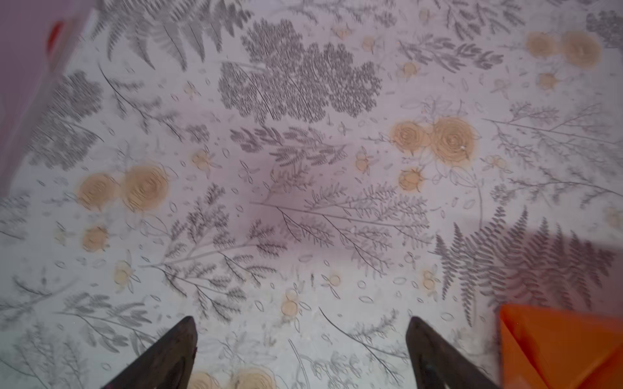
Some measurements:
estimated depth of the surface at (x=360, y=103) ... 19.6 cm
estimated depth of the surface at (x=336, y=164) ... 18.7 cm
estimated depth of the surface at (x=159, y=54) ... 20.0 cm
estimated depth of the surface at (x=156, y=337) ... 16.4 cm
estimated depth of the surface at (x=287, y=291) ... 17.1 cm
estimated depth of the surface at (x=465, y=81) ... 20.1 cm
